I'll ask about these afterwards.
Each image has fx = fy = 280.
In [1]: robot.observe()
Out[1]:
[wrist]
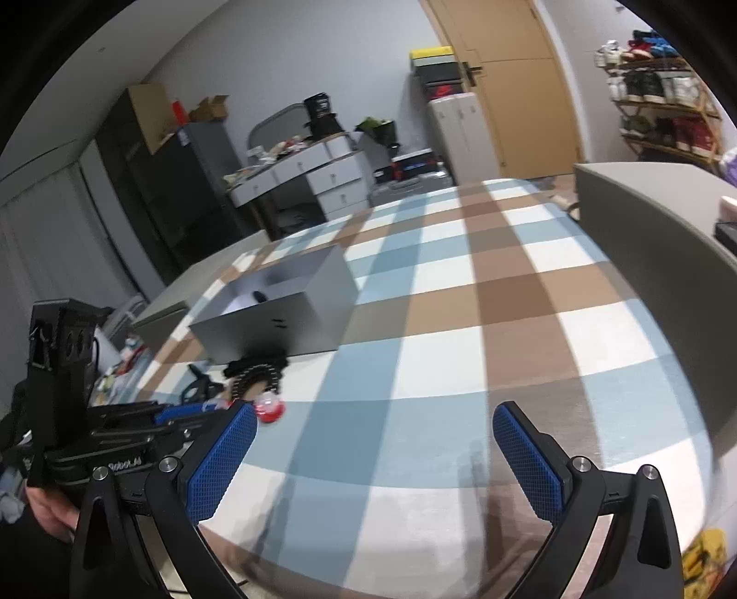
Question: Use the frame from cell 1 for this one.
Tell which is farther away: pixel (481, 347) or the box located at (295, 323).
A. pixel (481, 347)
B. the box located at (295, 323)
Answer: B. the box located at (295, 323)

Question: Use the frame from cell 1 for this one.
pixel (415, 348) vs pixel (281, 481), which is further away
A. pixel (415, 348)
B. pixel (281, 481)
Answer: A. pixel (415, 348)

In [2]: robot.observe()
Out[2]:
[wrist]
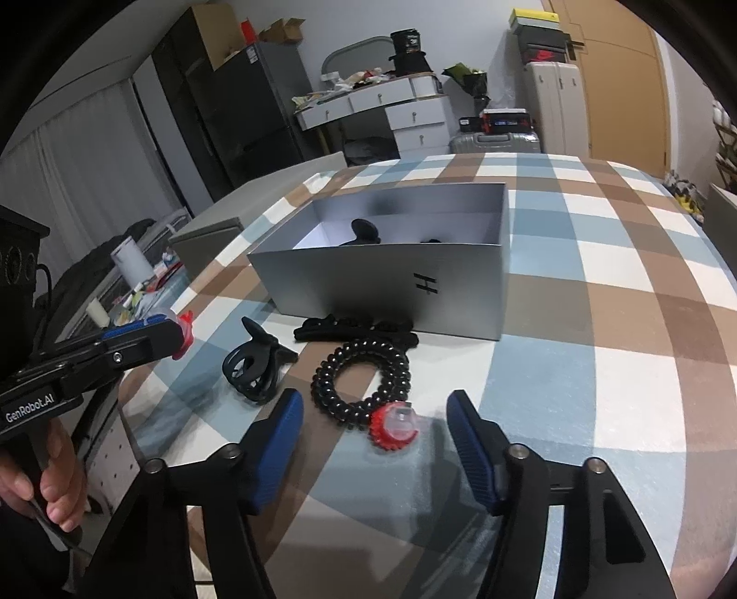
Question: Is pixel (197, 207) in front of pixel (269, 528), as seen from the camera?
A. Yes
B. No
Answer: B. No

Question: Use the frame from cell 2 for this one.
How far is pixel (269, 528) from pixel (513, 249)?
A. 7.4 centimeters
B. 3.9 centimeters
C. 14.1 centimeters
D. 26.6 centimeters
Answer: D. 26.6 centimeters

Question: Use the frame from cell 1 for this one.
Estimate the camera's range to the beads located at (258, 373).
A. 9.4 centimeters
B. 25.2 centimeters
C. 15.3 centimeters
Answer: B. 25.2 centimeters

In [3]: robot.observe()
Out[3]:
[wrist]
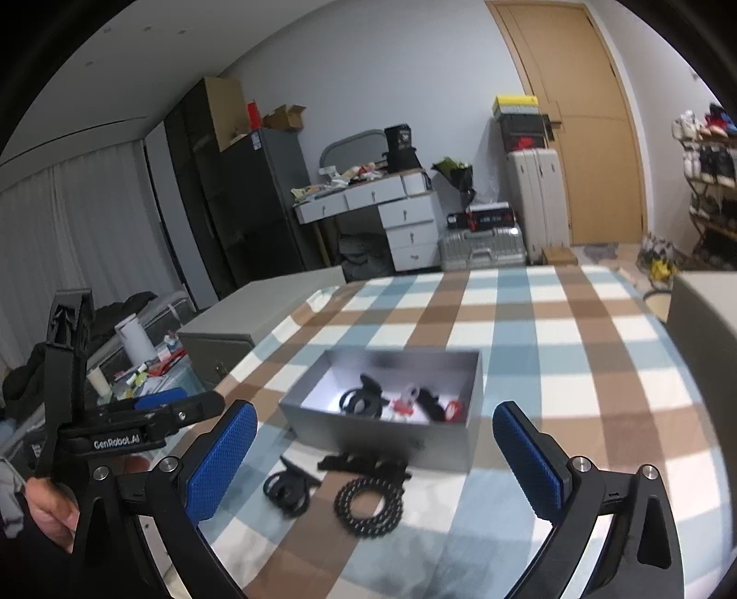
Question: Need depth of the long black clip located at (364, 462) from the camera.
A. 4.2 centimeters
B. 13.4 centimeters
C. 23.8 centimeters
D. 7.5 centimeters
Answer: C. 23.8 centimeters

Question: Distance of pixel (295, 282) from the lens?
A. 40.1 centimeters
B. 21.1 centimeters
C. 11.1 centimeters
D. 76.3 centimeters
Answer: D. 76.3 centimeters

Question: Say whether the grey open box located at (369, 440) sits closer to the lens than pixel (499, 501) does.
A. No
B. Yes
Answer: A. No

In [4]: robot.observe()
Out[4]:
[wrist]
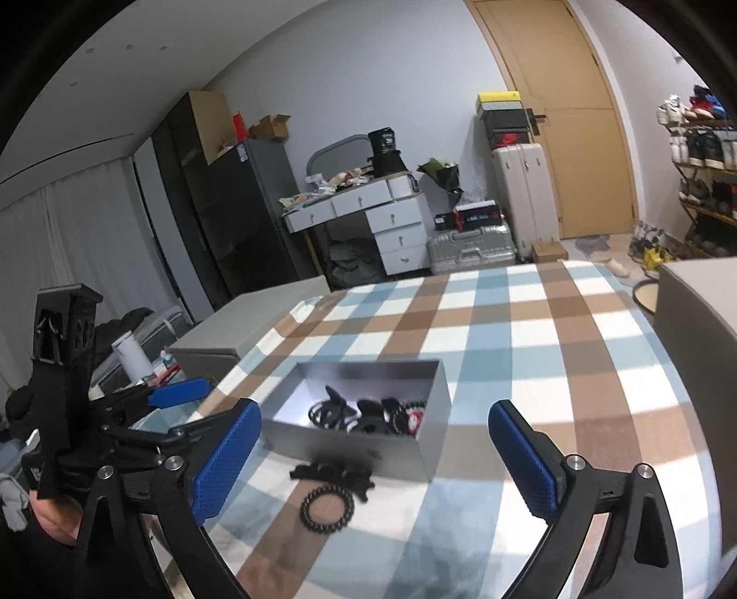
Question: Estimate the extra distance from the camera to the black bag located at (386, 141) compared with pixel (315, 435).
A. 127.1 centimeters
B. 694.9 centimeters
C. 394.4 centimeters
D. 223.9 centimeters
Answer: A. 127.1 centimeters

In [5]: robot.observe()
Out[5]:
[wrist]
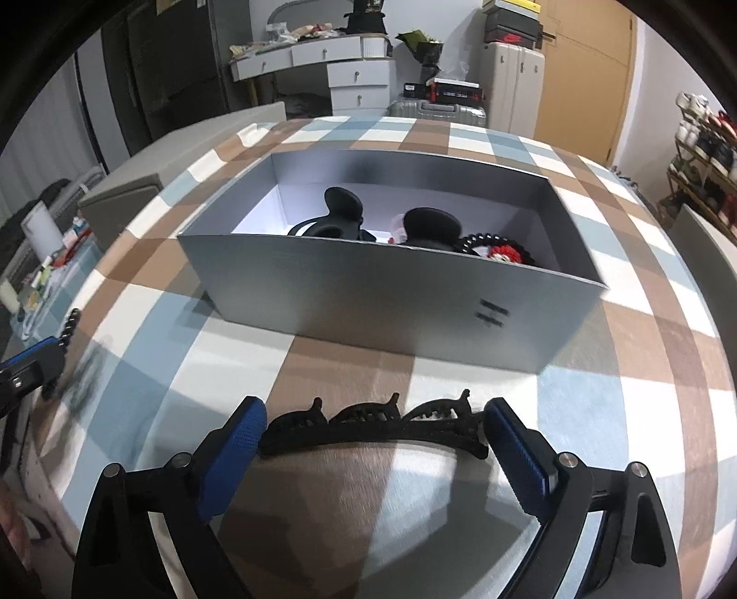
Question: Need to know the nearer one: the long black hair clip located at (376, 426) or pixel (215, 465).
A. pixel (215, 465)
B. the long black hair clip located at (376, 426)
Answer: A. pixel (215, 465)

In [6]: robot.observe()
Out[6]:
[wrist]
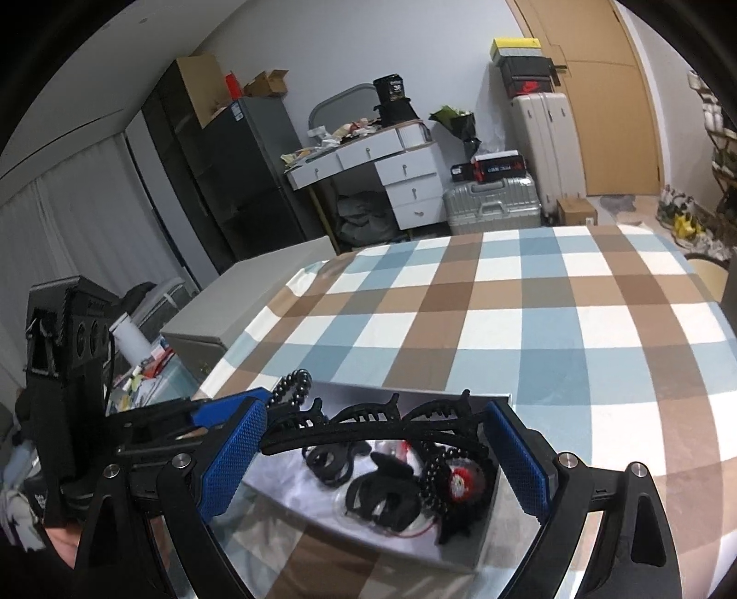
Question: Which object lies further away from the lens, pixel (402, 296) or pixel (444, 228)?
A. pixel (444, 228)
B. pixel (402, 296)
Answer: A. pixel (444, 228)

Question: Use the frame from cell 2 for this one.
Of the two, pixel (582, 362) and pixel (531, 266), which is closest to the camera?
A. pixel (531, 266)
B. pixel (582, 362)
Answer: B. pixel (582, 362)

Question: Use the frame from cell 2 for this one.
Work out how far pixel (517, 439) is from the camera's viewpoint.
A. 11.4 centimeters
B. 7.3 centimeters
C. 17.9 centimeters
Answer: A. 11.4 centimeters

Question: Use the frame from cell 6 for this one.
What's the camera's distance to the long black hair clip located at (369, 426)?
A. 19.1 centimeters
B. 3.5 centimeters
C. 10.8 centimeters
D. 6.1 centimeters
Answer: C. 10.8 centimeters

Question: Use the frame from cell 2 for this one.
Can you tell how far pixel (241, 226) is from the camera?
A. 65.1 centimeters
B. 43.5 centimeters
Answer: B. 43.5 centimeters

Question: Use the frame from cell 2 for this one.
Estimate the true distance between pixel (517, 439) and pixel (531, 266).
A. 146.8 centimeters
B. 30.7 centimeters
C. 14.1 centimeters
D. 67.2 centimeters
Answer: C. 14.1 centimeters

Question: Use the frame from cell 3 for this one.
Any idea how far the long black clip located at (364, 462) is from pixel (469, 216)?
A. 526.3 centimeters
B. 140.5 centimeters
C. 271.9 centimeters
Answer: B. 140.5 centimeters

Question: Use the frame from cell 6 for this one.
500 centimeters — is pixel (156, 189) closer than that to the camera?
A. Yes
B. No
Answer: A. Yes

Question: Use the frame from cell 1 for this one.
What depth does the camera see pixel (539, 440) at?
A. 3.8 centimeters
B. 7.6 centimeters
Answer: B. 7.6 centimeters

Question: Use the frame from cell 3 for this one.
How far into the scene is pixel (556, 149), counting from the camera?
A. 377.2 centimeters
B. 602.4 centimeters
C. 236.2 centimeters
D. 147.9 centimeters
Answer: D. 147.9 centimeters

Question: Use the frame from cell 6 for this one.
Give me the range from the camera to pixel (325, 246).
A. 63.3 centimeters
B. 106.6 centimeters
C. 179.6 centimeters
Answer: A. 63.3 centimeters

